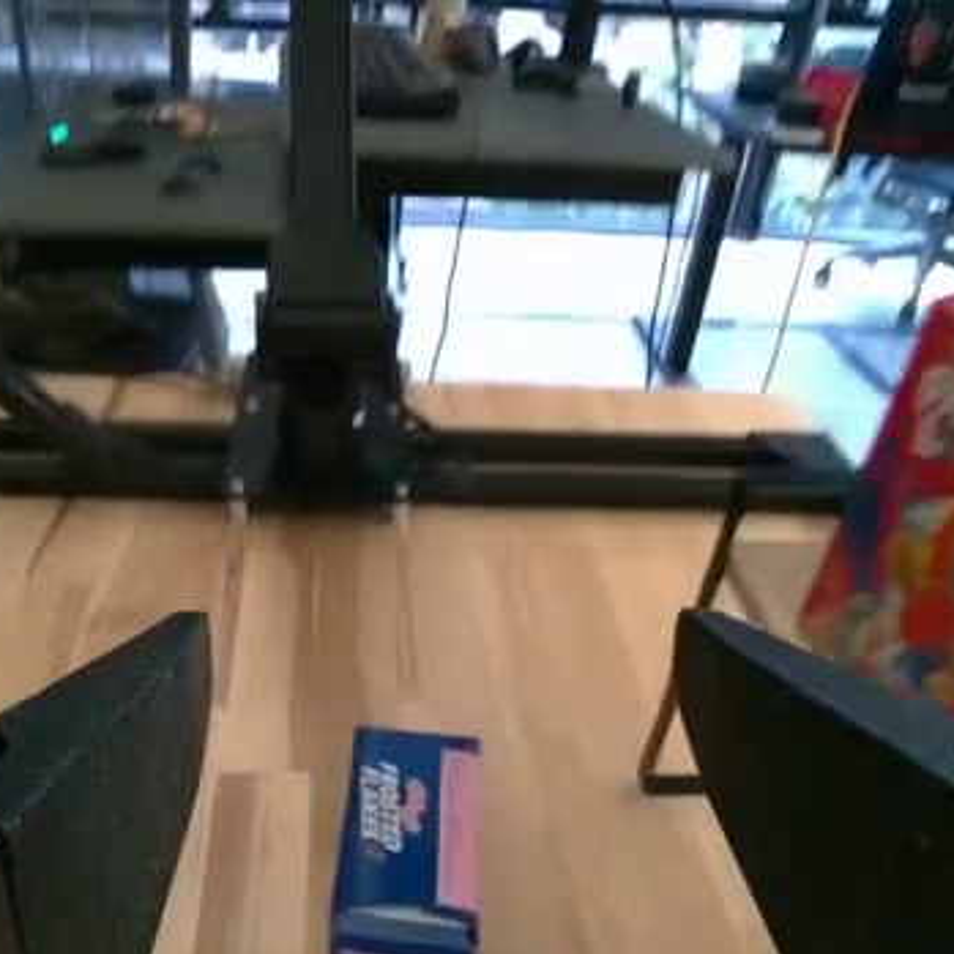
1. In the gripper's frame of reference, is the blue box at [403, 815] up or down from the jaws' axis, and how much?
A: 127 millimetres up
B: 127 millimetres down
B
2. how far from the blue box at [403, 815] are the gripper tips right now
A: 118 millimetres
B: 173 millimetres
B
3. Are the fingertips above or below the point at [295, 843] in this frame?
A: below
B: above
B
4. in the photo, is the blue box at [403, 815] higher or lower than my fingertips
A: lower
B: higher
A
